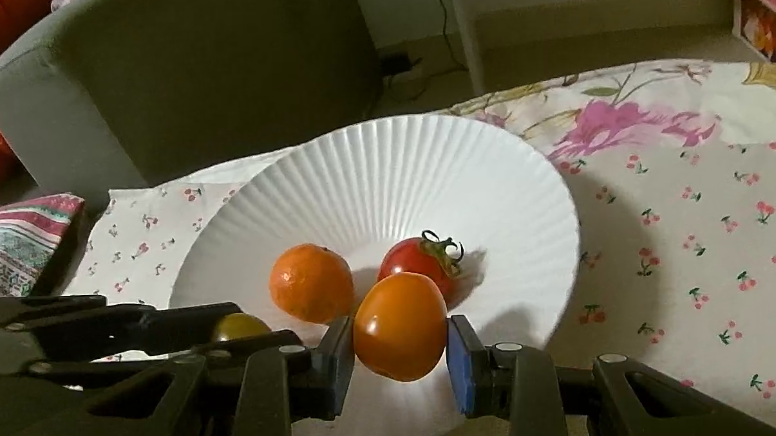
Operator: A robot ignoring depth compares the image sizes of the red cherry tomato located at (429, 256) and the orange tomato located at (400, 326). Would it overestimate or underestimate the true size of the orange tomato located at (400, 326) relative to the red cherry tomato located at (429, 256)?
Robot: overestimate
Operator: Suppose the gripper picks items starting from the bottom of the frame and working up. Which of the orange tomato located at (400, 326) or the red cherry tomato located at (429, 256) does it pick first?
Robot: the orange tomato
